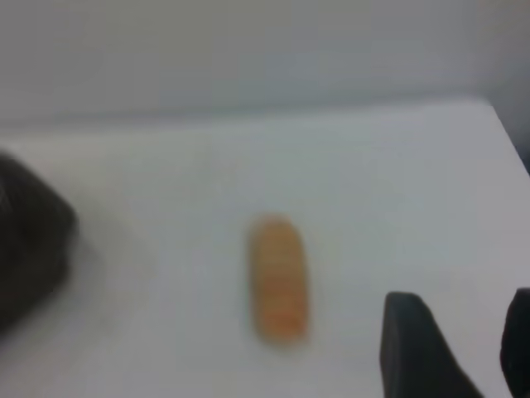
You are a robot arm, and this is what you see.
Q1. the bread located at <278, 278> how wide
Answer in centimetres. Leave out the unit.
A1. 6.0

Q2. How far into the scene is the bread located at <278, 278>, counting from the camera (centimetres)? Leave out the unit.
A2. 51.5

